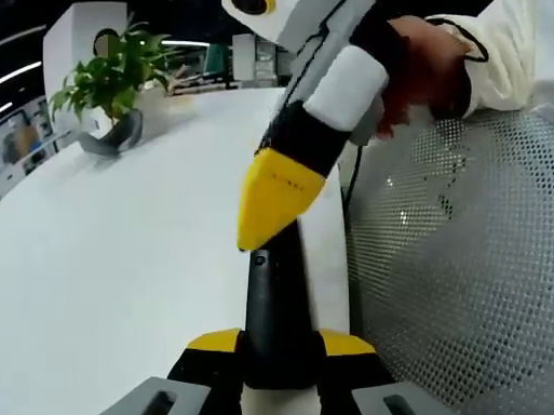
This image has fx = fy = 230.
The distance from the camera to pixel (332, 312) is 126 mm.
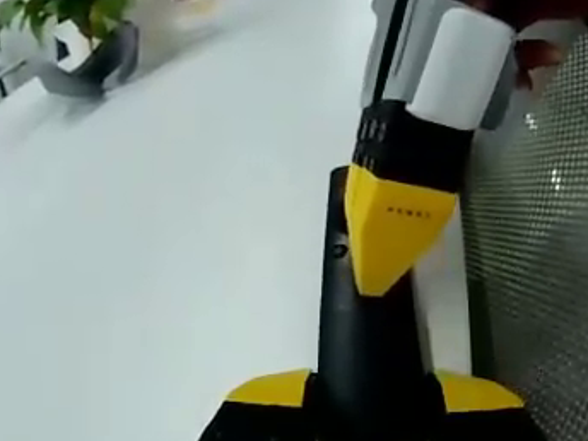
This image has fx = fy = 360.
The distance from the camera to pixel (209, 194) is 229 mm.
